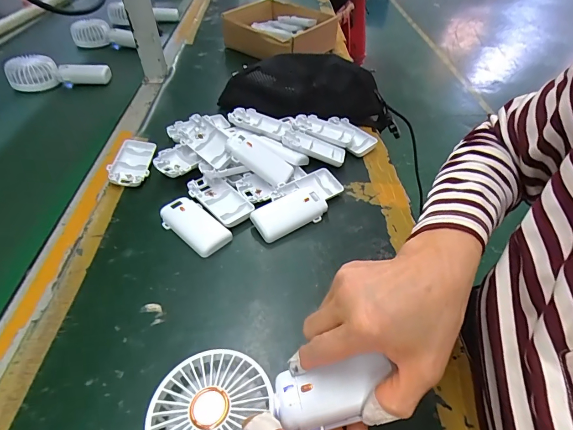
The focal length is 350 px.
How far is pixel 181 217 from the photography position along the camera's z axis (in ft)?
1.38

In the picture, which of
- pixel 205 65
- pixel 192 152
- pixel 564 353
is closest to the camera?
pixel 564 353

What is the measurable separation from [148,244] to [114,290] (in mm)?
63

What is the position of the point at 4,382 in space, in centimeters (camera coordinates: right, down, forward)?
(-23.1, 13.7, 28.8)

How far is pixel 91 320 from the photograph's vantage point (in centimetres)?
33.5

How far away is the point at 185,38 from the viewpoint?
0.92 m

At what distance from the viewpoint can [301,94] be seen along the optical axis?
1.929 ft

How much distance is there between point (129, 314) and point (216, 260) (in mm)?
100

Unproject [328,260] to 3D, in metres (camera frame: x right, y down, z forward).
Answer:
(0.047, 0.050, 0.389)

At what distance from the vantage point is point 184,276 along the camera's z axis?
37.3 centimetres

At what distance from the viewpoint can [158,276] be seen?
373 millimetres

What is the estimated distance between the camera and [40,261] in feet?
1.26

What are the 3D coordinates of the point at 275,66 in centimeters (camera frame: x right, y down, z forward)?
(-1.9, -25.9, 61.6)

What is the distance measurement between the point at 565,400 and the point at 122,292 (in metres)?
0.36

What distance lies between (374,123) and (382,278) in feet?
1.44

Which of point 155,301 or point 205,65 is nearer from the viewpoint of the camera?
point 155,301

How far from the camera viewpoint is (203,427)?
9.09 inches

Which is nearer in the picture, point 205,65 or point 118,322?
point 118,322

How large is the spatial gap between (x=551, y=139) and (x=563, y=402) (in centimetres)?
19.3

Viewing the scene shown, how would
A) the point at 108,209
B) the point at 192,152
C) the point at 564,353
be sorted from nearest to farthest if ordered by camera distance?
the point at 564,353 < the point at 108,209 < the point at 192,152

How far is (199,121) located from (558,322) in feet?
1.49

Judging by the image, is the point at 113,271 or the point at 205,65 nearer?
the point at 113,271

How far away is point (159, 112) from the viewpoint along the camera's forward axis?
0.60m
